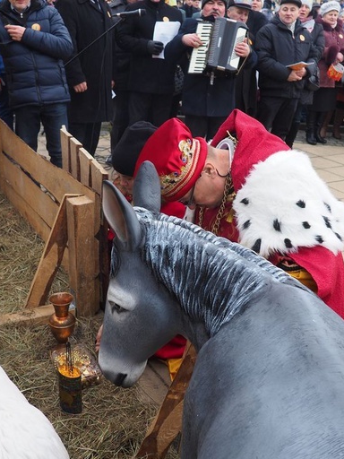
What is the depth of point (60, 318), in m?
2.787
